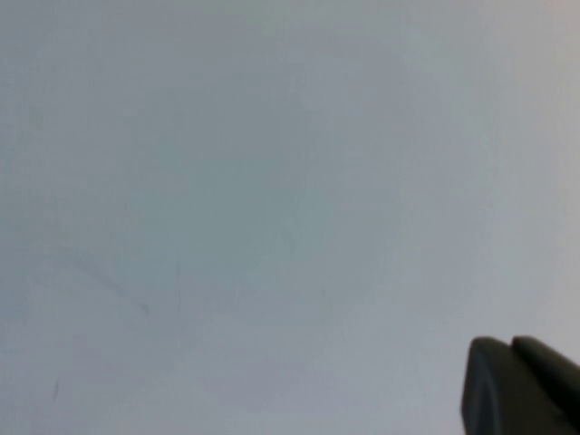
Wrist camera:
> Which one is closer up, the spot at (336, 189) or the spot at (479, 347)?
spot at (479, 347)
> Could you tell me how far apart the spot at (336, 189) and the spot at (565, 54) really are, in cm? Leave out the unit.
16.2
> Taking 10 cm as the threshold, is the spot at (346, 219) beyond it from the camera?
Yes.
> Please tell me the depth of the spot at (339, 196) as seen from the camera. Answer in cm. Leave out the unit.
32.3
> How far back from the lens is the spot at (221, 135), in cm? Leave out the unit.
30.4
